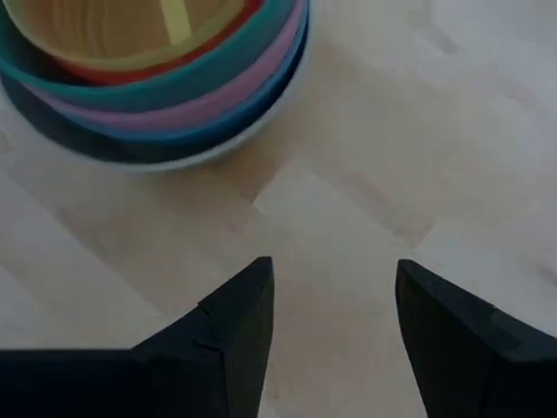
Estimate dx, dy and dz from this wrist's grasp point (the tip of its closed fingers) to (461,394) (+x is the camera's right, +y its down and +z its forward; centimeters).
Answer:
(1.8, 1.5, -4.2)

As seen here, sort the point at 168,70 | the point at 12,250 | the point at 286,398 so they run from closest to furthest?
the point at 168,70, the point at 286,398, the point at 12,250

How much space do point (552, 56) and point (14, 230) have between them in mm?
393

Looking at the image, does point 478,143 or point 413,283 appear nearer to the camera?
point 413,283

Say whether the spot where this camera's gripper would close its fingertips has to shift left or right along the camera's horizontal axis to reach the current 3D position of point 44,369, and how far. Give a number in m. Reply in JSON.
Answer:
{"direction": "left", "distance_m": 0.039}

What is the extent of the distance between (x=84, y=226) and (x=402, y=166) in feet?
0.701

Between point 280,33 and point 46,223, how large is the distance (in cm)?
19.4

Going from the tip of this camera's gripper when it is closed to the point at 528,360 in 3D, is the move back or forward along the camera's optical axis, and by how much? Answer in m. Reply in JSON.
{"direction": "back", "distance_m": 0.059}

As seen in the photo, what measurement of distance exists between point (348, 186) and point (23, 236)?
0.702 ft

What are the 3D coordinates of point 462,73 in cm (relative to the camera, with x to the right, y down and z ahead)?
(13.2, -9.7, 26.2)

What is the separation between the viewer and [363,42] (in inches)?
10.57

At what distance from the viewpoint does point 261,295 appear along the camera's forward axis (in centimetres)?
8.3

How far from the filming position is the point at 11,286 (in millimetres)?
243

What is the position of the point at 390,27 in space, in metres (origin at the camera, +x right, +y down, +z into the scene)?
(0.082, -0.133, 0.270)

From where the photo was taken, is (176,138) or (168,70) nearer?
(168,70)

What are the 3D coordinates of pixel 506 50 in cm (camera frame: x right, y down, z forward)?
(16.7, -11.6, 26.5)

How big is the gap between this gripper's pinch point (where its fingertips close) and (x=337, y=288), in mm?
133

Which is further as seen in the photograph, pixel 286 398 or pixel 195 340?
pixel 286 398

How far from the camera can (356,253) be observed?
24.0cm

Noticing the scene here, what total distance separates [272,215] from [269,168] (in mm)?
32

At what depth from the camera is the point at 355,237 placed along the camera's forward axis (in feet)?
0.795

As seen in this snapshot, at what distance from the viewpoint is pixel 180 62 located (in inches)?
6.18

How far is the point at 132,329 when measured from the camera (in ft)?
0.773

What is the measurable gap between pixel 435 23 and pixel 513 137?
10.1 cm

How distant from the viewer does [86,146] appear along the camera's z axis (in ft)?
0.634

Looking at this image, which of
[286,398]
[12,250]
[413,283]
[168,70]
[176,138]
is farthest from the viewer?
[12,250]

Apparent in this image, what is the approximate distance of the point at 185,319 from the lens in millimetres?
70
